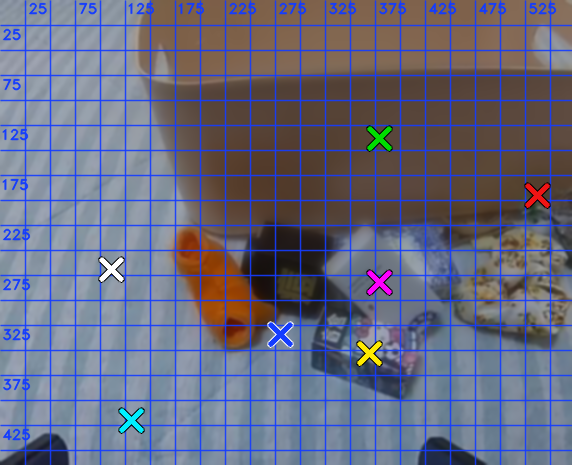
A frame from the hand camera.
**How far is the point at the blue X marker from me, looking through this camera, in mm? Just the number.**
278

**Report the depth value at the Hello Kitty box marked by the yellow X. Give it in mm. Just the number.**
242

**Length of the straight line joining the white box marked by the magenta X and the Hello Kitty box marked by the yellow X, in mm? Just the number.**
34

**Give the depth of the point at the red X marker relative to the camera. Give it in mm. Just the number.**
321

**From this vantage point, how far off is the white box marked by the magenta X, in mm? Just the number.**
251

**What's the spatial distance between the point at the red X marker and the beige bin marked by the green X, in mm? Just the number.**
126

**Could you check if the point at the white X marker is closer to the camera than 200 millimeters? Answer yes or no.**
No

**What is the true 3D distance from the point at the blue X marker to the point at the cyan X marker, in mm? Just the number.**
90

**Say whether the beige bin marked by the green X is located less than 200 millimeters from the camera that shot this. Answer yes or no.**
No

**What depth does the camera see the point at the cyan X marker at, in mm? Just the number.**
242

